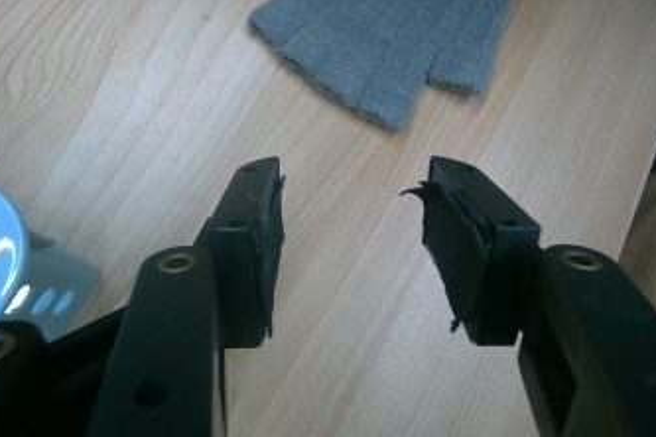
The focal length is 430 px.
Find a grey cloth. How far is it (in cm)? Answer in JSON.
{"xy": [371, 26], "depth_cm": 21.7}
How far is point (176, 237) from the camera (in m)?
0.18
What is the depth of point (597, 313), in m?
0.06
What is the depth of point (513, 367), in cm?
18.6
